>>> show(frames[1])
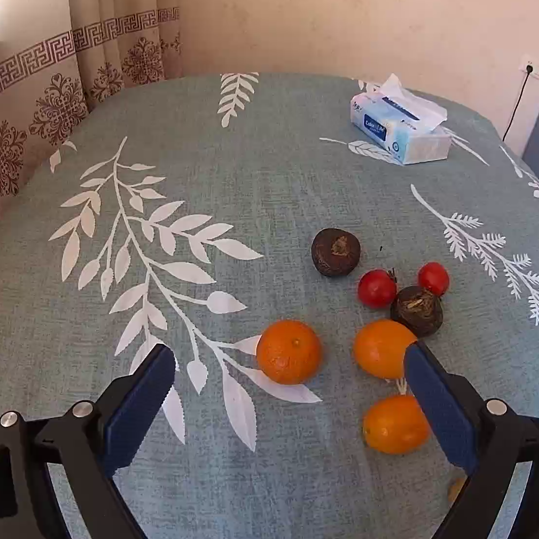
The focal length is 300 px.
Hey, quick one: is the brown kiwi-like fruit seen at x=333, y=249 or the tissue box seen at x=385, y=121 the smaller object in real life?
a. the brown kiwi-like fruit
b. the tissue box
a. the brown kiwi-like fruit
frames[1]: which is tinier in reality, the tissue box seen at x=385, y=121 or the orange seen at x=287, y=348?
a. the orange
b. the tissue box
a. the orange
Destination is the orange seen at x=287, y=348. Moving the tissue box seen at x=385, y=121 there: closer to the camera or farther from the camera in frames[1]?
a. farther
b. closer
b. closer
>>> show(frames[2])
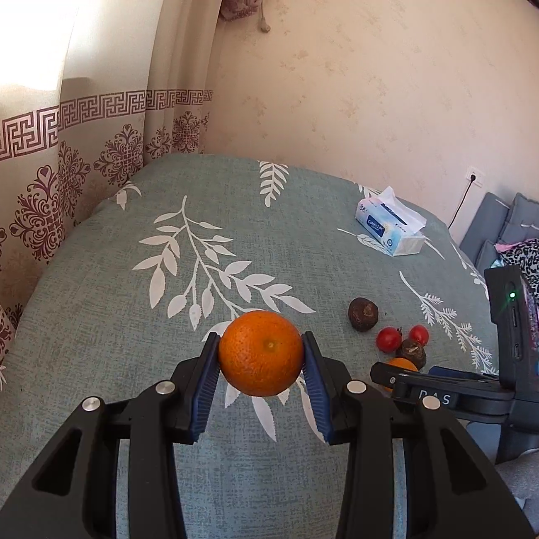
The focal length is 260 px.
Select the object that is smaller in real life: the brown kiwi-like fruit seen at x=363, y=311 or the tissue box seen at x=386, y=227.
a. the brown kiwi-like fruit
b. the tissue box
a. the brown kiwi-like fruit
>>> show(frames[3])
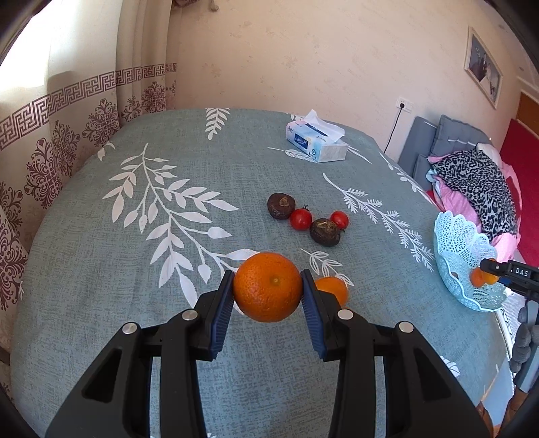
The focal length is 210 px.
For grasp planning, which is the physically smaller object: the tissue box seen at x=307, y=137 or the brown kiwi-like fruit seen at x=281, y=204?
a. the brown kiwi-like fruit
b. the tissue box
a. the brown kiwi-like fruit
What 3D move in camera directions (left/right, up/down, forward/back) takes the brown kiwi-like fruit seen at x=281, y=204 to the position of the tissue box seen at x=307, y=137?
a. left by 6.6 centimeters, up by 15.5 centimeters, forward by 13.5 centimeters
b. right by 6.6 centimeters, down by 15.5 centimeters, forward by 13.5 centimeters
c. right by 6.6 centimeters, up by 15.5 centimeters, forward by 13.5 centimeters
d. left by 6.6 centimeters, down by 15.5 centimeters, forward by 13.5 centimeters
c. right by 6.6 centimeters, up by 15.5 centimeters, forward by 13.5 centimeters
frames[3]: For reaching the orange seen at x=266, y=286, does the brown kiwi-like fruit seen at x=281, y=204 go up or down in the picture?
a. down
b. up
a. down
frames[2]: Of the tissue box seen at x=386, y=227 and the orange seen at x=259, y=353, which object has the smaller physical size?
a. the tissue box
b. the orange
b. the orange
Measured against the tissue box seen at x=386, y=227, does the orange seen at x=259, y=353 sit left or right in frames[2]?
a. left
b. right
a. left
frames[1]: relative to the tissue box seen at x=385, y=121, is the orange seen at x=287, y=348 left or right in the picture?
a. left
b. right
a. left
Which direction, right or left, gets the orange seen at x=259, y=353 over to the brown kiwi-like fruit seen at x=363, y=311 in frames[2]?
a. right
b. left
a. right
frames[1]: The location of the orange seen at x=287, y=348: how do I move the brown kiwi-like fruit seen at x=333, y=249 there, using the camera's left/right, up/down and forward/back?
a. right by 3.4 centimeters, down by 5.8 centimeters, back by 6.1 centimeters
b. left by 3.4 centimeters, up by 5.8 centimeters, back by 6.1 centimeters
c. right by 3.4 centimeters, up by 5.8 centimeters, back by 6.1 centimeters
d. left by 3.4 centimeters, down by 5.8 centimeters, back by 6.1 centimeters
d. left by 3.4 centimeters, down by 5.8 centimeters, back by 6.1 centimeters
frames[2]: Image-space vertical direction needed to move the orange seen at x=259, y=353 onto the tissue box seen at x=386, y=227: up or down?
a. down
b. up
b. up
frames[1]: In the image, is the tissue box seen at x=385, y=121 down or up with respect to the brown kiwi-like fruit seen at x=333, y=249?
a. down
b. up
b. up
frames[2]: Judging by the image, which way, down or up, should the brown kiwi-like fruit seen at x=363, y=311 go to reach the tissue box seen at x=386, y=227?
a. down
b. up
b. up
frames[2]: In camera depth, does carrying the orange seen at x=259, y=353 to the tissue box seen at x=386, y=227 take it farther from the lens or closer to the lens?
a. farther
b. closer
a. farther
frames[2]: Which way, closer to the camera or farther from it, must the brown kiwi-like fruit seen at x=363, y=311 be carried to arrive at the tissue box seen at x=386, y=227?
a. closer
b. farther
b. farther
